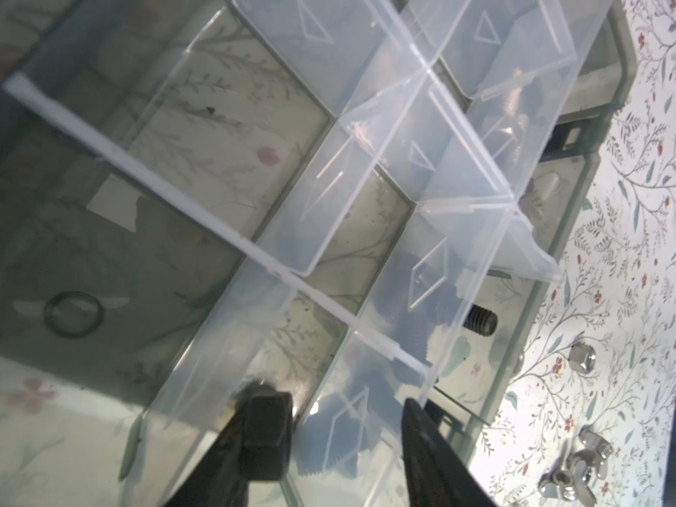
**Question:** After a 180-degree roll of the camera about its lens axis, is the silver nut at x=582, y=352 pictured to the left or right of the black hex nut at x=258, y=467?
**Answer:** left

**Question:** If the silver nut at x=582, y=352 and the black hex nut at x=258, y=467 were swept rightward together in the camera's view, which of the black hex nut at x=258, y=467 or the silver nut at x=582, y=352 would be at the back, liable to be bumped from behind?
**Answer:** the black hex nut

